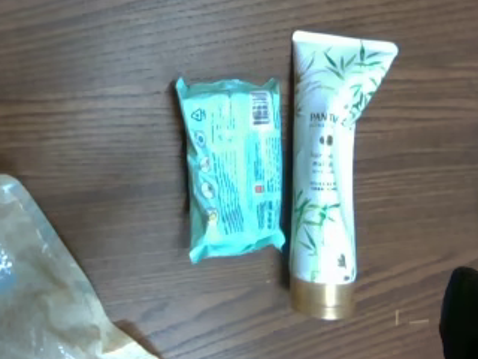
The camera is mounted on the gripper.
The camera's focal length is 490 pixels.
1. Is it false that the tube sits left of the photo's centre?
Yes
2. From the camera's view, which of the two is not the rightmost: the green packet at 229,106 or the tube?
The green packet
